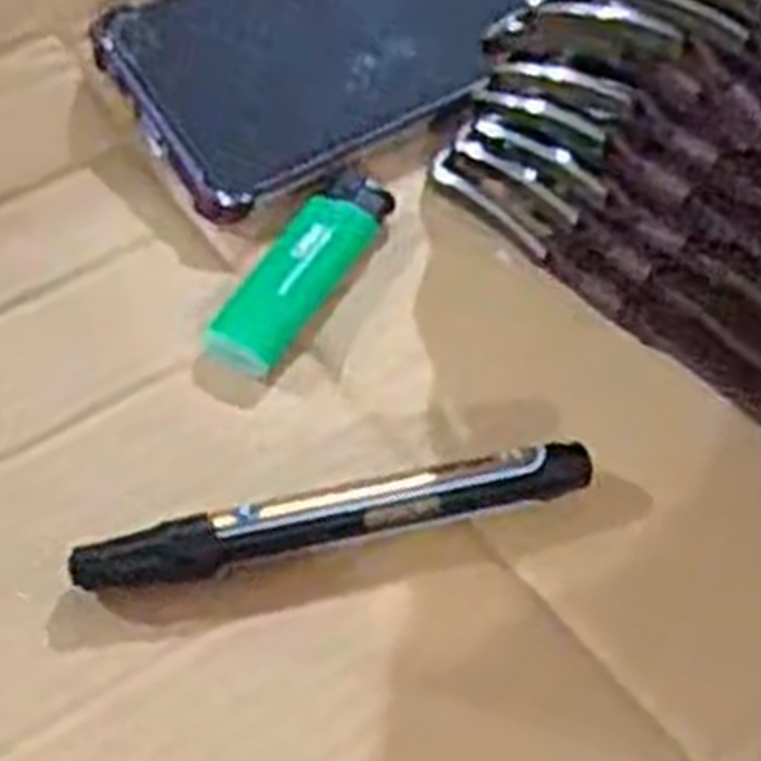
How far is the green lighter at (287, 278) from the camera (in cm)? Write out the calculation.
Opposite edges: (373, 181), (227, 365)
Real size parallel to the image plane ≈ 7.0 cm
Size in pixels = √((373 − 227)² + (365 − 181)²) = 235 px
Focal length ≈ 1400 px
Distance = focal length × real size ÷ size in pixels = 1400 × 7.0 ÷ 235 = 41.7 cm
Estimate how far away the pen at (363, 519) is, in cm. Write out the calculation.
Opposite edges: (69, 578), (591, 456)
Real size parallel to the image plane ≈ 14.2 cm
Size in pixels = √((591 − 69)² + (578 − 456)²) = 536 px
Distance = focal length × real size ÷ size in pixels = 1400 × 14.2 ÷ 536 = 37.1 cm
